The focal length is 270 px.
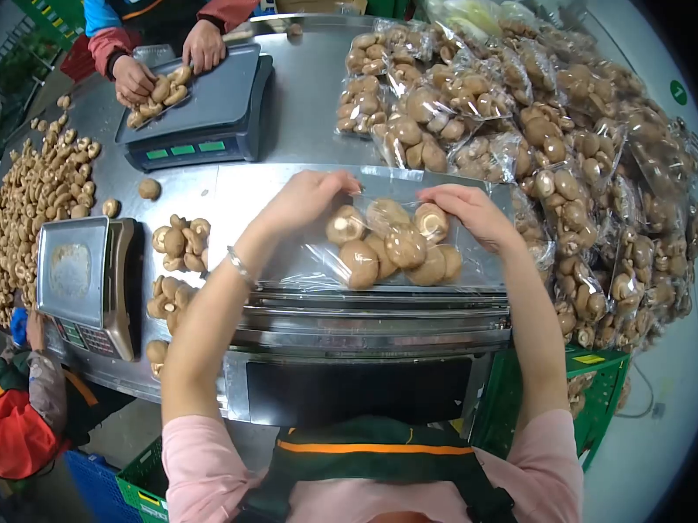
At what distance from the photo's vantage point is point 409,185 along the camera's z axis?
389 millimetres

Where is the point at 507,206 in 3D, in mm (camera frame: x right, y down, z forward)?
(277, -96, 402)

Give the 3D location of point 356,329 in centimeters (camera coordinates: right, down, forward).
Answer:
(1.2, 9.8, 38.1)

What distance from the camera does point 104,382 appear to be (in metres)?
0.445

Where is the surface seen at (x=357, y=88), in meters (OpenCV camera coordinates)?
(0.032, -0.406, 0.539)

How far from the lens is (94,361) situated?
472 mm

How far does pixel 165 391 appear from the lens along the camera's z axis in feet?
0.695

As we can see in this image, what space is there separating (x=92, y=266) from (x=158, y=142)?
32.2cm

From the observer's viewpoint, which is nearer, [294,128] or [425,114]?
[425,114]

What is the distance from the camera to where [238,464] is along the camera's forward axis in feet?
0.610

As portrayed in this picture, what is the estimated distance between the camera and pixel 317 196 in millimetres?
291

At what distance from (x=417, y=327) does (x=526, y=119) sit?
52.4cm

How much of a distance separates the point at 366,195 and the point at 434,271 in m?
0.145

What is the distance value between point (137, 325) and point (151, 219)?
0.267 m

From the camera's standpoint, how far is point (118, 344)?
43.3cm

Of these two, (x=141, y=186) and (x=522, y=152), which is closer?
(x=522, y=152)

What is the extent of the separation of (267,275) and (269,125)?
15.73 inches

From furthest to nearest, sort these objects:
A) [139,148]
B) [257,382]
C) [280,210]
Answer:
[139,148]
[257,382]
[280,210]

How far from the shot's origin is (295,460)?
0.224m

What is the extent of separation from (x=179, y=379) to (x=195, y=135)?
47.3 cm

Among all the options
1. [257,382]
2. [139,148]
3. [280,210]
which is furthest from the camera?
[139,148]

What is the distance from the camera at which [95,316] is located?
378 millimetres
